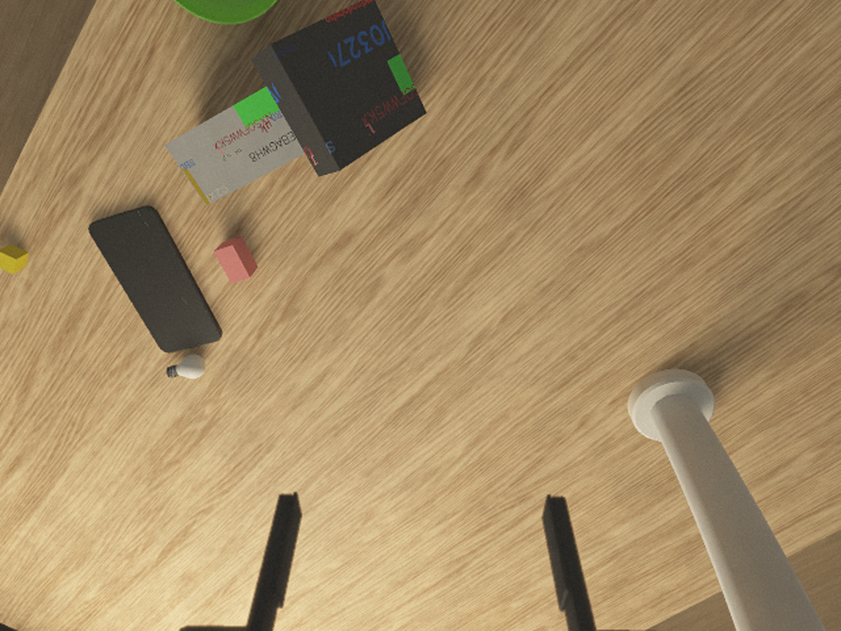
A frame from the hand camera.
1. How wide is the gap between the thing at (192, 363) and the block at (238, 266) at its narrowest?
about 0.116m
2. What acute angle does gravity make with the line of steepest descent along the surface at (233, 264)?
about 89°
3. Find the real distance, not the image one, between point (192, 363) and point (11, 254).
about 0.209m
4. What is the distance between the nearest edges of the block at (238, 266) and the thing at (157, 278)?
about 0.048m
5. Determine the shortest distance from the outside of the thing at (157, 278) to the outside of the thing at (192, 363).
about 0.007m
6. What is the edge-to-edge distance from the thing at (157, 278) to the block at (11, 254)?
about 0.080m
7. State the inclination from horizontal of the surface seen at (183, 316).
about 0°
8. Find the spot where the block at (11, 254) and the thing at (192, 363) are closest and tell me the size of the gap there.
about 0.177m
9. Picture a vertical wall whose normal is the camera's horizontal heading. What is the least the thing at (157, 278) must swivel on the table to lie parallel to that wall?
about 73°
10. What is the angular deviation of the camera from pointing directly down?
about 29°
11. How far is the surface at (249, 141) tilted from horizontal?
about 0°
